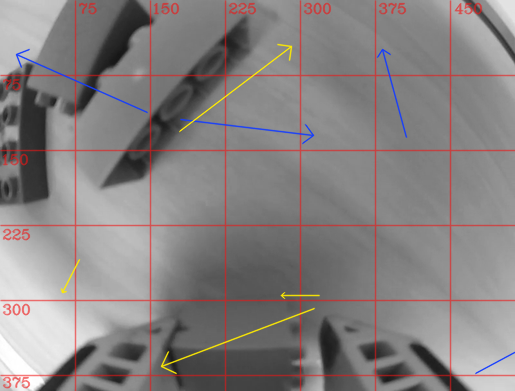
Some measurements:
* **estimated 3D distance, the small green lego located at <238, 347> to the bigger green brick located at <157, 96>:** 7.2 centimetres.
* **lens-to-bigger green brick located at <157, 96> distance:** 6.1 centimetres.
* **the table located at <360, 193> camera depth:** 9.4 centimetres.
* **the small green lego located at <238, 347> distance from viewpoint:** 6.8 centimetres.
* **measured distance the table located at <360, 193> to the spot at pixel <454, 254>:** 6.3 centimetres.
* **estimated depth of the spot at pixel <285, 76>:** 8.9 centimetres.
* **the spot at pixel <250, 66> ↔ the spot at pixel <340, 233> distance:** 7.0 centimetres.
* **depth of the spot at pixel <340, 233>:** 9.7 centimetres.
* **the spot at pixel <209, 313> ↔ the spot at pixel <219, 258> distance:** 2.1 centimetres.
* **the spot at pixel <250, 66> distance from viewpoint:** 8.8 centimetres.
